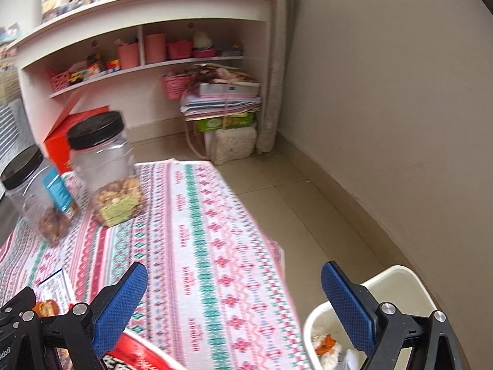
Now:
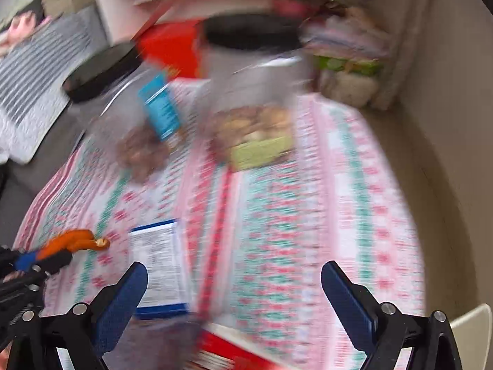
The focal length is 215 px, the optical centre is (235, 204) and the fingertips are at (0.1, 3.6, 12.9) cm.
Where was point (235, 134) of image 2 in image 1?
[104, 202]
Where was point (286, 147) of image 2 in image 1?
[136, 202]
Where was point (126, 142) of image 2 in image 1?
[43, 219]
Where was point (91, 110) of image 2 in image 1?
[18, 195]
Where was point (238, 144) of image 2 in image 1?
[103, 207]
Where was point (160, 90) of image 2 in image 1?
[55, 178]
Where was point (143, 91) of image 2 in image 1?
[45, 180]
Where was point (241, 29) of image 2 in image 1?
[86, 131]
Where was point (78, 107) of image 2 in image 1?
[10, 193]
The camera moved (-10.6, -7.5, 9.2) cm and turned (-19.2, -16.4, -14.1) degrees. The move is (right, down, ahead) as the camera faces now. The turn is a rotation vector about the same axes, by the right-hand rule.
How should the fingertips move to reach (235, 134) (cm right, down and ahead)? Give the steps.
In image 1: (104, 202)
Lens distortion: too large to triangulate
Depth ≈ 21.3 cm
Right of the camera ≈ -0.1 cm
Down from the camera ≈ -7.2 cm
From the fingertips = (right, down, depth) − fingertips = (-0.1, -7.2, 21.3) − (0.1, 3.6, 12.9) = (-0.2, -10.8, 8.4) cm
Would closing now pinch that exact spot? no
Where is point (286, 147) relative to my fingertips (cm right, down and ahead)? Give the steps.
In image 1: (136, 202)
Lens distortion: too large to triangulate
Depth ≈ 23.6 cm
Right of the camera ≈ 5.8 cm
Down from the camera ≈ -6.6 cm
From the fingertips = (right, down, depth) − fingertips = (5.8, -6.6, 23.6) − (0.1, 3.6, 12.9) = (5.7, -10.2, 10.7) cm
Would closing now pinch that exact spot? no
